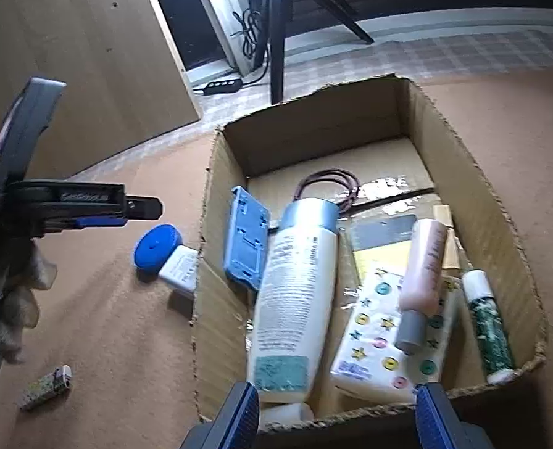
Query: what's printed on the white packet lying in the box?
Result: It has colourful stars and smiley faces printed on it.
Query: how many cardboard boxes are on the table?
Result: Just one.
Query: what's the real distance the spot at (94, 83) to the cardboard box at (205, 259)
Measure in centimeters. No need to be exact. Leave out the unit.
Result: 41
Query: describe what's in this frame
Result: An open cardboard box holding bottles, a patterned packet and other small items sits on a brown surface, with a few loose objects beside it and dark gripper parts at the edges of the view.
